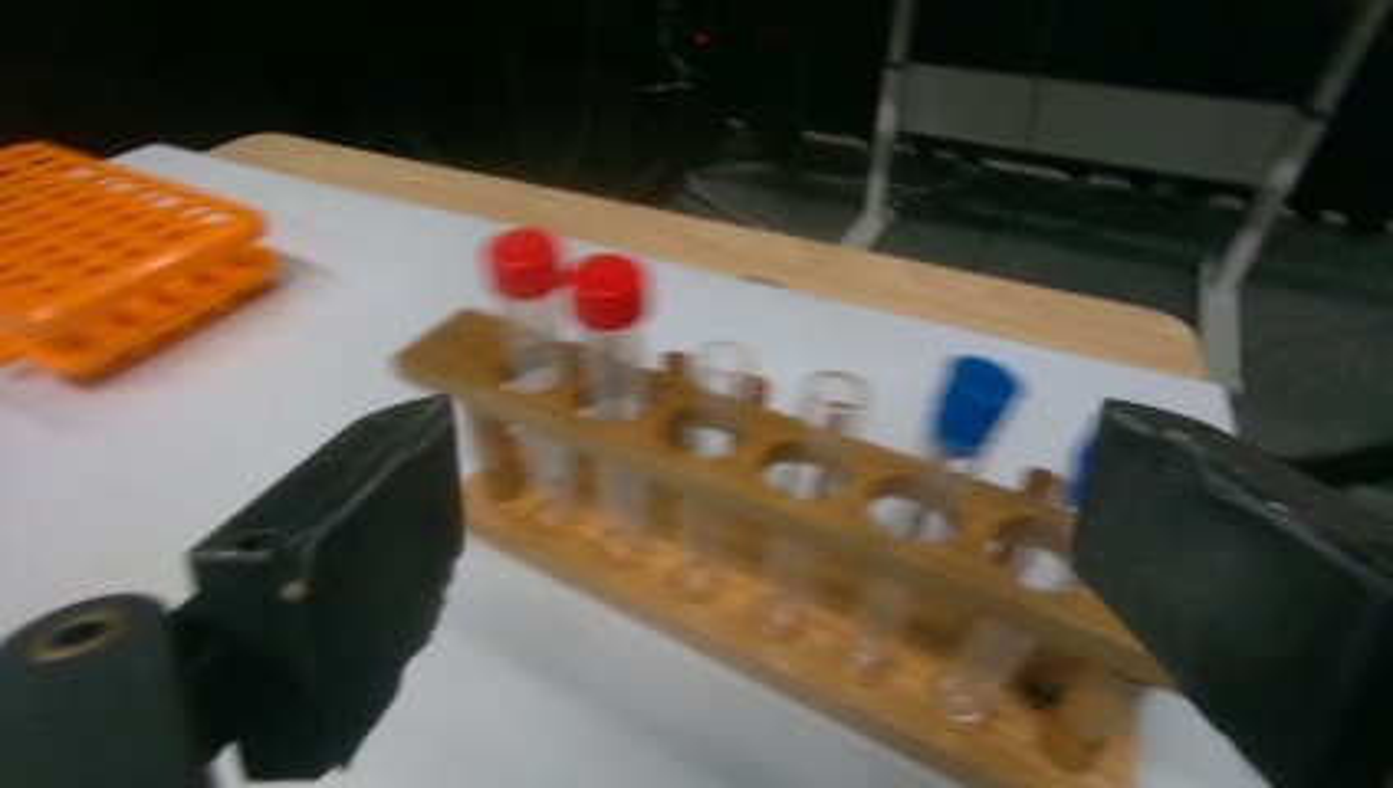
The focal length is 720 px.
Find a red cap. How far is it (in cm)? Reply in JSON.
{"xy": [606, 284], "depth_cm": 17.5}
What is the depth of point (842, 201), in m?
1.893
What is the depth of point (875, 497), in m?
0.180
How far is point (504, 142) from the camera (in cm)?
160.4
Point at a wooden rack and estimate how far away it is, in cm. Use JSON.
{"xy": [1052, 740], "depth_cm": 20.0}
